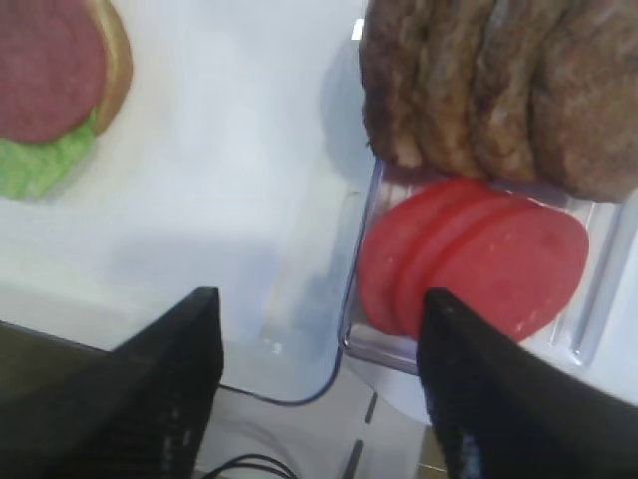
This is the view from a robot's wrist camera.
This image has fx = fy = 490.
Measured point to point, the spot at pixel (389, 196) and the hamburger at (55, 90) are 18.1 cm apart.
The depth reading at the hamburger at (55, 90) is 25.4 cm.
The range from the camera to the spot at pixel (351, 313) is 23.7 cm.
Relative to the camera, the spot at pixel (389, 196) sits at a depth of 21.9 cm.
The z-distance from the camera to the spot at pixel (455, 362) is 9.7 cm.
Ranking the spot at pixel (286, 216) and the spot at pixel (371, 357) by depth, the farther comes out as the spot at pixel (286, 216).
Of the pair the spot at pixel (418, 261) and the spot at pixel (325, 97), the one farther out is the spot at pixel (325, 97).
